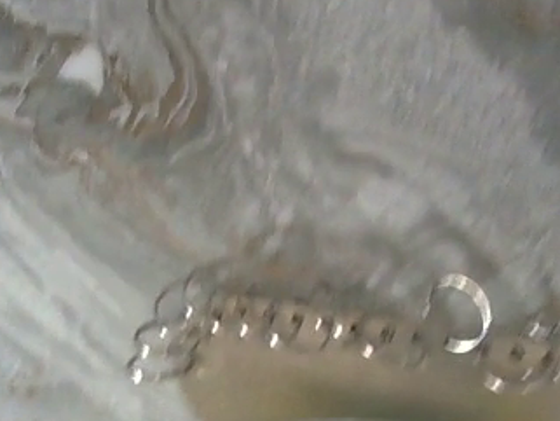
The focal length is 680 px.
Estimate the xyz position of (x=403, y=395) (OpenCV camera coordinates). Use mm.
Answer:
(40, 60, 220)

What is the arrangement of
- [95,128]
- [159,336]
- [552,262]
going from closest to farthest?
1. [552,262]
2. [159,336]
3. [95,128]

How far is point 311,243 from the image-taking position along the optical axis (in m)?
0.237

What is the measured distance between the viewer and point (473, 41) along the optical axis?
241 mm

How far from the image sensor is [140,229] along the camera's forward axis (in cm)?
25.2

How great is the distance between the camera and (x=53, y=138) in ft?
0.880

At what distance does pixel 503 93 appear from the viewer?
0.770 ft

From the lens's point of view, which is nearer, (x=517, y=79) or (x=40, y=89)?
(x=517, y=79)

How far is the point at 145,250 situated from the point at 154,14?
95mm

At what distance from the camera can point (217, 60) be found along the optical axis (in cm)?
26.0

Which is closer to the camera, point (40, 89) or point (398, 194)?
point (398, 194)

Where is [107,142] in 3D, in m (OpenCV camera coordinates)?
(-0.067, -0.026, 0.263)

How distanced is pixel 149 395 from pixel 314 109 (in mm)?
118

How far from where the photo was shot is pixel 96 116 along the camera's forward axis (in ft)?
0.873

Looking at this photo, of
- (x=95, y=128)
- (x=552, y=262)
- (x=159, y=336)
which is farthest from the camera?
(x=95, y=128)

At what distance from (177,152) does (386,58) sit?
0.275 feet

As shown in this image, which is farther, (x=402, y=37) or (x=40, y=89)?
(x=40, y=89)

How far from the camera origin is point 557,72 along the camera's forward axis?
9.14 inches

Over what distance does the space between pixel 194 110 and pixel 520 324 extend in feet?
0.450

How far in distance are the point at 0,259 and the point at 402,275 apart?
15.3 cm

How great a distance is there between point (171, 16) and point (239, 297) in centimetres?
11.5

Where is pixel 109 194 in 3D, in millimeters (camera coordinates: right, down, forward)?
(-65, -6, 258)

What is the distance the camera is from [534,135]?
0.753ft
